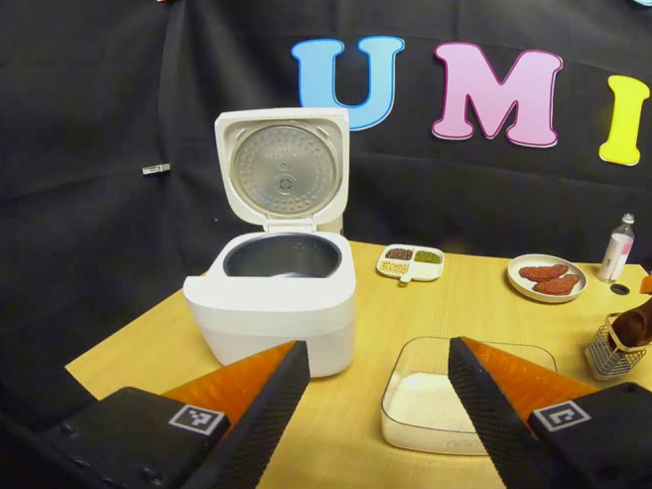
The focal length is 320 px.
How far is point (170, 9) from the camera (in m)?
0.77
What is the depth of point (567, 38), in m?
0.64
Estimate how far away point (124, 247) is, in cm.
80.8
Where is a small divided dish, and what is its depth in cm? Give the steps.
Location: (405, 261)
Edges: (378, 260), (443, 268)
Apparent size = √((443 - 378)² + (268 - 260)²) = 65 px
Actual size ≈ 16.5 cm
Depth = focal length × actual size / apparent size = 320 × 16.5 / 65 = 81.2 cm
